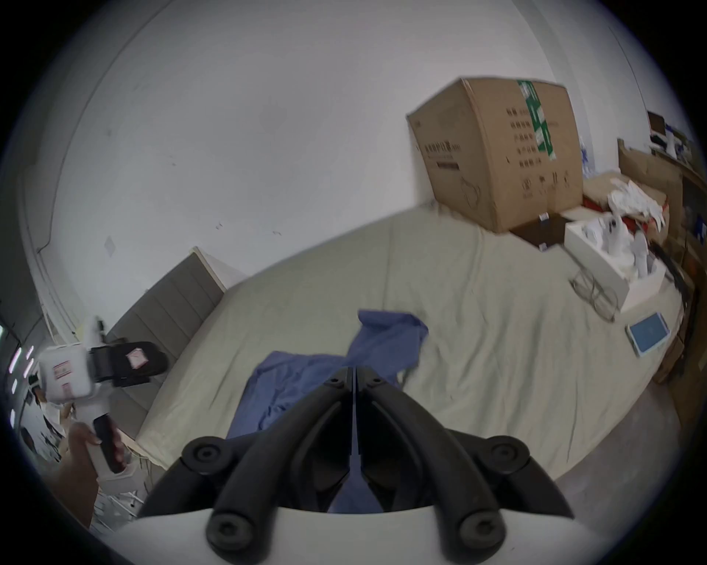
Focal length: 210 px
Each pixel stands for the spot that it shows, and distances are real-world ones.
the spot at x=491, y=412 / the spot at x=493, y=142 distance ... 656 millimetres
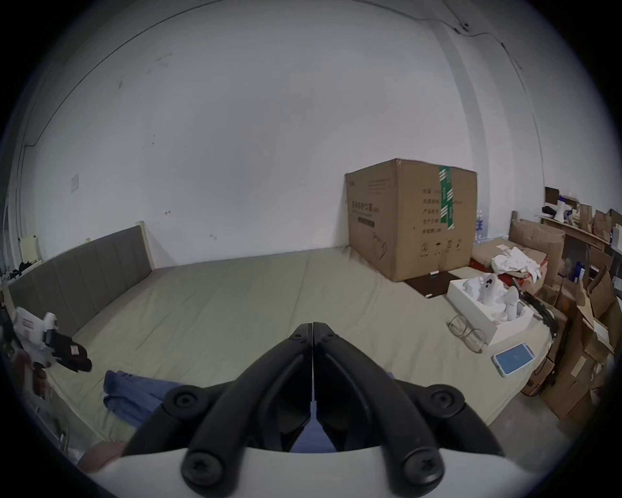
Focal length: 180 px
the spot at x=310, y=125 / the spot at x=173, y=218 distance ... 1128 millimetres
